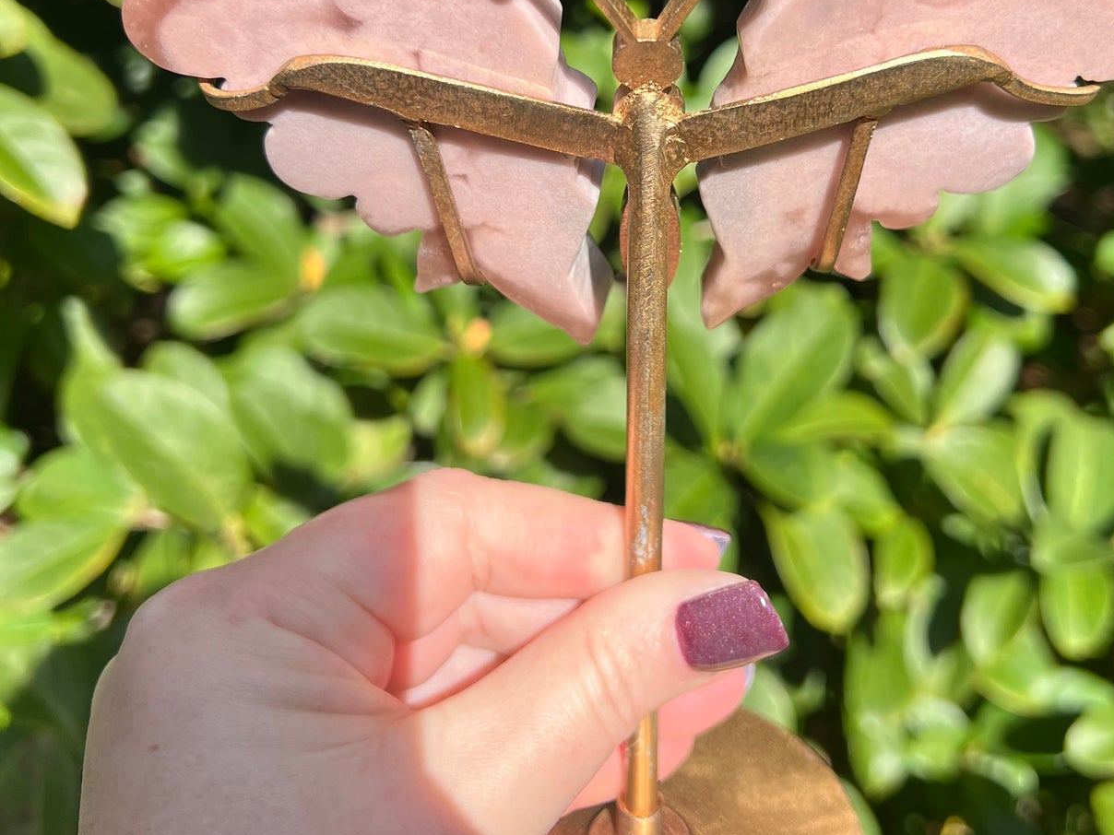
<question>Give the depth of pixel [207, 660] relative to the camera. Reply in plain English.</question>
<answer>From the lens, pixel [207, 660] is about 21.8 centimeters away.</answer>
<question>How far apart, point to point, are the metal wing support arm at [610, 132] and pixel [1013, 232]? Reply in plain English.</question>
<answer>Straight-line distance, the metal wing support arm at [610, 132] to pixel [1013, 232]: 17.2 centimeters.</answer>
<question>Give an estimate of the distance between the metal rod at [646, 413] and the green leaf at [696, 341]. Reply in plain English.</question>
<answer>The distance of the metal rod at [646, 413] from the green leaf at [696, 341] is about 10.2 centimeters.</answer>
